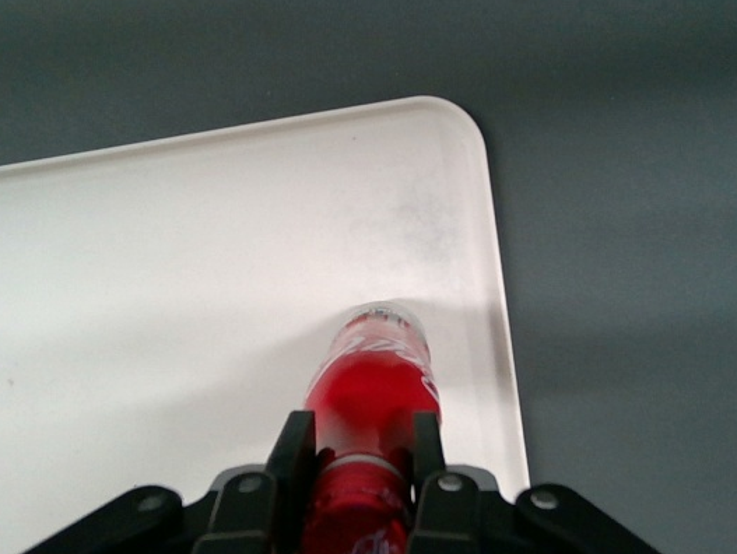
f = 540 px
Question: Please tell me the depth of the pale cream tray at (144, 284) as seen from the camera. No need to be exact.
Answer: It's about 33 centimetres away.

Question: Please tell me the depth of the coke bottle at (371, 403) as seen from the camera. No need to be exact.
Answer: It's about 16 centimetres away.

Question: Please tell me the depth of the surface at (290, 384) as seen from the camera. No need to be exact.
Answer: It's about 33 centimetres away.

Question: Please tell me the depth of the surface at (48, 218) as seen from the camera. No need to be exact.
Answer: It's about 32 centimetres away.

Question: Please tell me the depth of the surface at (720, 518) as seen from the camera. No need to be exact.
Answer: It's about 32 centimetres away.

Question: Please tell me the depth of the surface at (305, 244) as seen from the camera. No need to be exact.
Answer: It's about 31 centimetres away.

